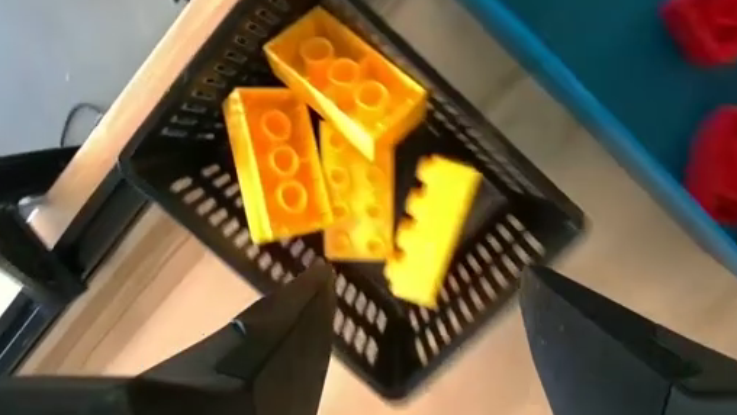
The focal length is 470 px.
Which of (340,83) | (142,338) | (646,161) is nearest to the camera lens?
(646,161)

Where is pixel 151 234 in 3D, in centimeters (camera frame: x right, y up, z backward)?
(-11.5, -1.4, -25.5)

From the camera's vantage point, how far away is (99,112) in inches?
44.80

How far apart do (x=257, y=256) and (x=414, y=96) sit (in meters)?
0.10

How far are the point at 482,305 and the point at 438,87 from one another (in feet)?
0.30

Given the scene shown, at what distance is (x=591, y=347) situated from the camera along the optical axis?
0.241 ft

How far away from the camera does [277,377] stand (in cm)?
7.0

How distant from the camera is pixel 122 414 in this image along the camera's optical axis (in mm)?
37

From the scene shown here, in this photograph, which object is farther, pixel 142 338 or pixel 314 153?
pixel 142 338

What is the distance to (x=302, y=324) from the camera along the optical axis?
0.08 metres

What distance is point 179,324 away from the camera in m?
0.26

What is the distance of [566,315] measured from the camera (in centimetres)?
8.1

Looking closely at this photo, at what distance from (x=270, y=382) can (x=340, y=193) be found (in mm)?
151

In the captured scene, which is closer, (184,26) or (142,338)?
(184,26)

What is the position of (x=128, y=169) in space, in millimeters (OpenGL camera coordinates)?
(-95, 15, -190)

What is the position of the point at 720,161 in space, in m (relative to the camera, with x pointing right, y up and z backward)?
(0.153, 0.020, -0.195)

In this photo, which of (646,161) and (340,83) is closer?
(646,161)

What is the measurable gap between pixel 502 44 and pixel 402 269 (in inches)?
4.49

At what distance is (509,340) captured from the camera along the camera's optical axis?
0.25 m

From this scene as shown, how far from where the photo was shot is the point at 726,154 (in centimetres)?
19.4

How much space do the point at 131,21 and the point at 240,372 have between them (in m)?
1.23

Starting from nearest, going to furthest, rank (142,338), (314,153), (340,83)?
(340,83)
(314,153)
(142,338)

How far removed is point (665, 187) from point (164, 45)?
23.2 centimetres
